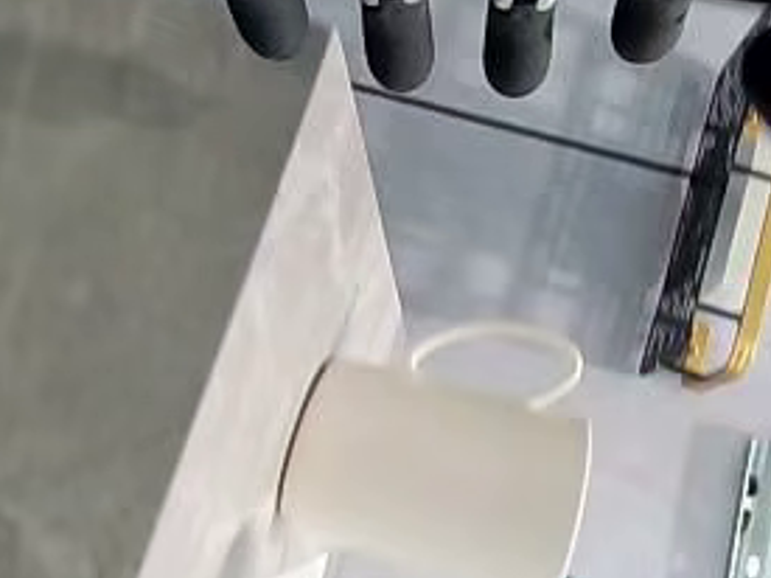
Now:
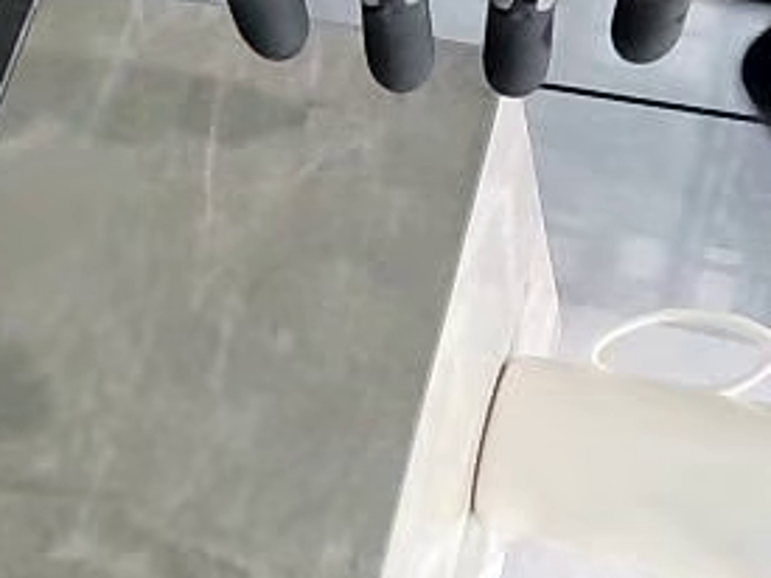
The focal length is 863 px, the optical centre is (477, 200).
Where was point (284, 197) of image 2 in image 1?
[95, 149]
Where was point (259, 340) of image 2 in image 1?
[53, 290]
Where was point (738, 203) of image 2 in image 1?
[581, 225]
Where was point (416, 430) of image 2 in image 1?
[208, 388]
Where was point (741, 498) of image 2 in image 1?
[539, 485]
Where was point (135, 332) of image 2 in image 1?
out of view
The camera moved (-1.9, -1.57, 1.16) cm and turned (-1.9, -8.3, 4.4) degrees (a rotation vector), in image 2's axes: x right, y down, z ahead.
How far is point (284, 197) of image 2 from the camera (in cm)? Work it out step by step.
In image 1: (95, 149)
Lens distortion: small
With the camera's turn undone = (95, 149) rotated by (1.9, 8.3, -4.4) degrees = (232, 147)
Shift in x = 232 - 284 = -52 px
Pixels from centre = 232 - 477 = -245 px
Depth = (focal length * move right - pixels from centre * move ahead) / shift = (863 * (-1.9) - (-245) * 1.16) / (-52) = (-1639.7 - (-284.2)) / (-52) = -1355.5 / (-52) = 26.1 cm
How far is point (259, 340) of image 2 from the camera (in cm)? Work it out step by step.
In image 1: (53, 290)
Lens distortion: small
With the camera's turn undone = (53, 290) rotated by (1.9, 8.3, -4.4) degrees = (206, 283)
Shift in y = 283 - 340 = -57 px
Pixels from centre = 283 - 200 = 83 px
Depth = (focal length * move down - pixels from centre * move ahead) / shift = (863 * (-1.57) - 83 * 1.16) / (-57) = (-1354.91 - 96.28) / (-57) = -1451.19 / (-57) = 25.5 cm
